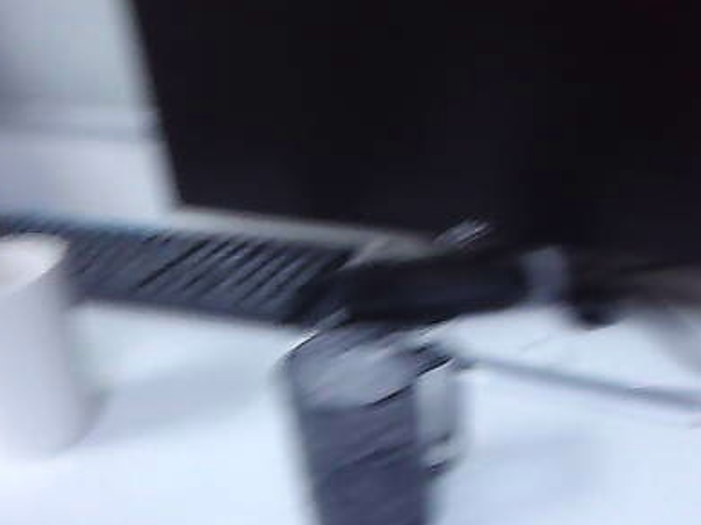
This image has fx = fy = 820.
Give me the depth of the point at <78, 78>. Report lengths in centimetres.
about 95.2 cm
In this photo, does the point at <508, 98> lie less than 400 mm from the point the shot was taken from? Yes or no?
no
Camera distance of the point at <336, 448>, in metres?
about 0.408 m
